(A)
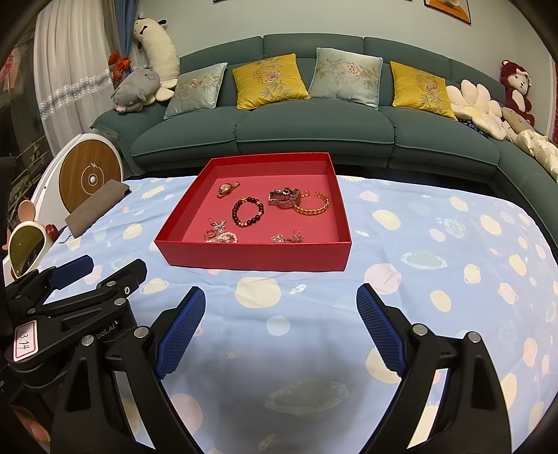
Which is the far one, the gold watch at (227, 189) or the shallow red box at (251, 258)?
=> gold watch
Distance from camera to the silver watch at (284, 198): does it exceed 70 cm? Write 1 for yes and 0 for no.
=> 0
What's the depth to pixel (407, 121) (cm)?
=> 77
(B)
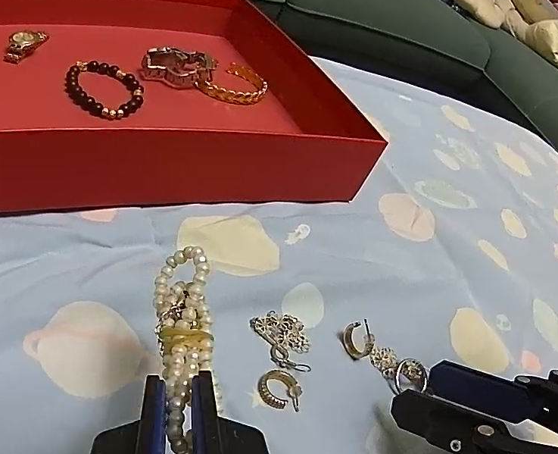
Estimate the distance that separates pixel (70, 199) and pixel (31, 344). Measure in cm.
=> 8
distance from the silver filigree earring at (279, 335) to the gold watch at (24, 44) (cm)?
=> 27
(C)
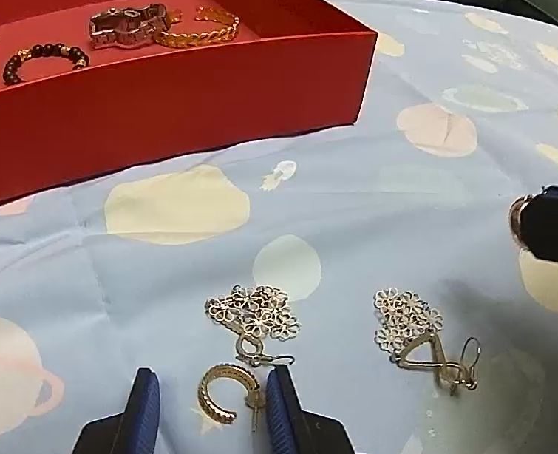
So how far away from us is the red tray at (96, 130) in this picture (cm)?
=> 16
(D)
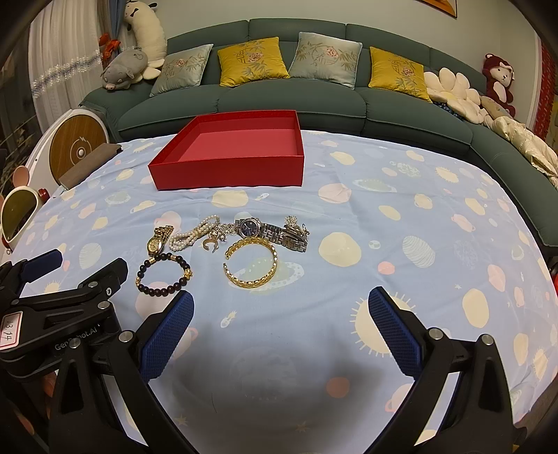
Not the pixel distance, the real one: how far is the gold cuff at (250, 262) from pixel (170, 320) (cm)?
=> 14
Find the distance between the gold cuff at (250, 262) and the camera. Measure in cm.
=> 22
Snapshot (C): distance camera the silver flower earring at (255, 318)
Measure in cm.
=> 14
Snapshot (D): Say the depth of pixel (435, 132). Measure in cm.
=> 78
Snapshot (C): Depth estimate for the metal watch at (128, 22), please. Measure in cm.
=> 26
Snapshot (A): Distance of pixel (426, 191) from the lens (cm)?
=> 35
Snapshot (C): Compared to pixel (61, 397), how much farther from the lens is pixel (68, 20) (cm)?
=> 19
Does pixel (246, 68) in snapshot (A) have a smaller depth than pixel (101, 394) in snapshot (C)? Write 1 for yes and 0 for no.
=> 0
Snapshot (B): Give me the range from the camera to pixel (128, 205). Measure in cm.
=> 23
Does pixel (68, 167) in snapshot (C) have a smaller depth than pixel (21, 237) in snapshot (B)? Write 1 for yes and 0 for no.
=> 1
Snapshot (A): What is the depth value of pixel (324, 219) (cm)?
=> 32
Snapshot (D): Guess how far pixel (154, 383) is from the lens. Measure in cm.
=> 12
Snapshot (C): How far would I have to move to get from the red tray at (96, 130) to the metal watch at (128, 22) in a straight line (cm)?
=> 14
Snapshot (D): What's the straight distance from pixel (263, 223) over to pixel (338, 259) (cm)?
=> 10
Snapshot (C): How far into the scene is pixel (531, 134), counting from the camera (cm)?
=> 25
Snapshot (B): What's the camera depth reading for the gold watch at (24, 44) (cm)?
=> 29
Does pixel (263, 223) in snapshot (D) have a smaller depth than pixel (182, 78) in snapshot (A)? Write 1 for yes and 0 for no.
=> 1
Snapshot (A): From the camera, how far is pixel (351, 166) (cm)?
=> 101
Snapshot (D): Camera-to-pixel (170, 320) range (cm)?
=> 8
